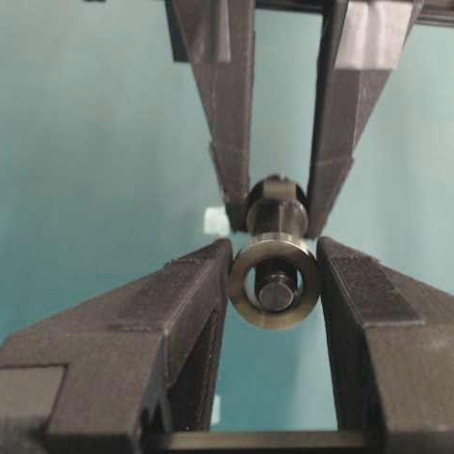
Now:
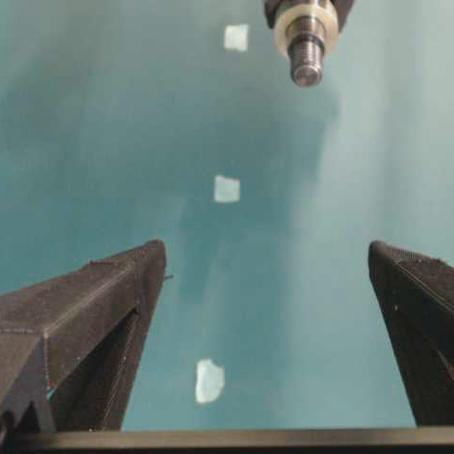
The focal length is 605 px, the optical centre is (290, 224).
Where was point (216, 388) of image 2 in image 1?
out of view
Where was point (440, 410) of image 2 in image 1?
on the gripper
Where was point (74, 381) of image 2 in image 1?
on the gripper
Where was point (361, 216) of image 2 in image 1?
hidden
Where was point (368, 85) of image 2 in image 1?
hidden
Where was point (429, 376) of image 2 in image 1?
on the gripper
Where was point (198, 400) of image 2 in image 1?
out of view
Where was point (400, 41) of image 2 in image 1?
[390, 213]
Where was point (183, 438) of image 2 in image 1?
on the gripper
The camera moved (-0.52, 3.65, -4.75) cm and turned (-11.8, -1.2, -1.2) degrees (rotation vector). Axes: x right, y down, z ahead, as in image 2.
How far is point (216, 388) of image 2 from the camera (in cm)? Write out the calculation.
In image 1: out of view, so can't triangulate
Estimated depth ~ 24.9 cm
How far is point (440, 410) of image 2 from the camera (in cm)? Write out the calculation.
In image 1: it moves with the camera, so can't triangulate
Estimated depth ~ 12.0 cm
